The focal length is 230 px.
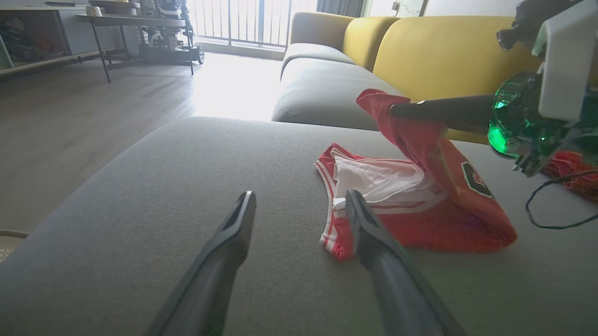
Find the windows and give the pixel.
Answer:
(243, 21)

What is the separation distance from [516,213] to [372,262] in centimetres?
36.3

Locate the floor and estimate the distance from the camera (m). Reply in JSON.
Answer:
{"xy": [233, 88], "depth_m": 2.036}

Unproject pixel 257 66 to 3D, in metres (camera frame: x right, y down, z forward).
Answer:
(-0.554, -1.490, 3.015)

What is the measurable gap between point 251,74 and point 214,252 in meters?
2.823

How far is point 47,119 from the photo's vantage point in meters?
1.185

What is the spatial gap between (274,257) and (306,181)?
12.6cm

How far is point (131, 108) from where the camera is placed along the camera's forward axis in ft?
4.673

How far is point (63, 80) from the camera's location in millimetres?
1722

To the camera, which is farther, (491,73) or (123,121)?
(123,121)

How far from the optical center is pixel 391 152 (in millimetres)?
415

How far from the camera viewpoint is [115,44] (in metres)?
2.346

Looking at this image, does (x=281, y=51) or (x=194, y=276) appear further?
(x=281, y=51)

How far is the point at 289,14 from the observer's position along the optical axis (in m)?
3.427

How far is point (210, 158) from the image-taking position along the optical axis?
1.146 feet

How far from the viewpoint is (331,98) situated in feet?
2.496

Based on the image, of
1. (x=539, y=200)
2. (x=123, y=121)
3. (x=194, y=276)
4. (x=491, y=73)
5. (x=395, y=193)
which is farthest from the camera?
(x=123, y=121)

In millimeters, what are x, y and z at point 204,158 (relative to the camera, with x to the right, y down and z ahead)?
(-145, -30, 348)

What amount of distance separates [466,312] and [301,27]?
3.018 metres
